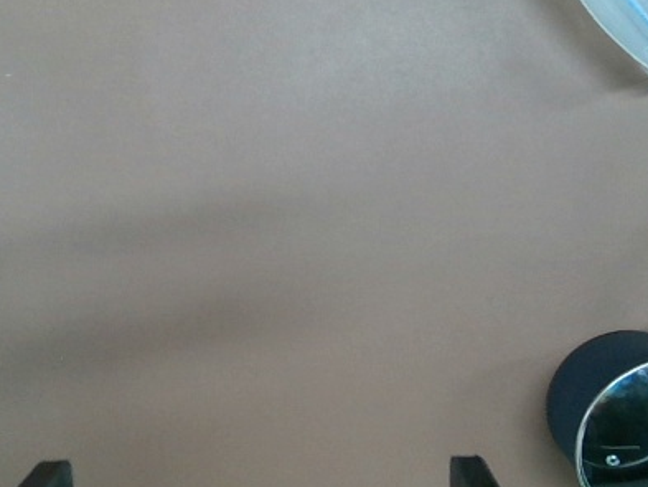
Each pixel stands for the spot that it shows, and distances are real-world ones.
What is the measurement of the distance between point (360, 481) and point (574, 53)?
47.5 cm

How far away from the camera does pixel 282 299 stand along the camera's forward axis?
2.061 ft

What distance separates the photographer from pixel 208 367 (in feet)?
2.097

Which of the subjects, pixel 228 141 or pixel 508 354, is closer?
pixel 228 141

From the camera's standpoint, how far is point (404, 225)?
620 mm

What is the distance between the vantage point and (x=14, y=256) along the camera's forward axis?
606mm

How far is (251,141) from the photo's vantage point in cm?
59.5

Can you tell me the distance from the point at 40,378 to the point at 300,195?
0.321 meters

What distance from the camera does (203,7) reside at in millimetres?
567

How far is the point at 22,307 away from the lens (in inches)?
24.29

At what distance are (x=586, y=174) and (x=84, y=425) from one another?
0.558m

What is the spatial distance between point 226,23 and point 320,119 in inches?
4.77

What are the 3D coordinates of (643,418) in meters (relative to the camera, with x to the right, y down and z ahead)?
(0.295, 0.161, 0.595)

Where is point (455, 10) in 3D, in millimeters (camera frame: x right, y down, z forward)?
(120, -212, 580)

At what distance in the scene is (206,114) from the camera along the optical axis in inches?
23.14

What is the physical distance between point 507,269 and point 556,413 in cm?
15.2

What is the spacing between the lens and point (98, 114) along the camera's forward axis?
1.910ft

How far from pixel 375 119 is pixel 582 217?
0.740 ft

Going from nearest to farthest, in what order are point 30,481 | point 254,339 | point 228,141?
point 30,481
point 228,141
point 254,339

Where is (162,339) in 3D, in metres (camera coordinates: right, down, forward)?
(-0.160, 0.095, 0.631)

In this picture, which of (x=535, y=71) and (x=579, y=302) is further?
(x=579, y=302)

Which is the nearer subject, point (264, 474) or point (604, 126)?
point (604, 126)

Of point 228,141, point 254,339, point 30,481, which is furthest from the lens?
point 254,339
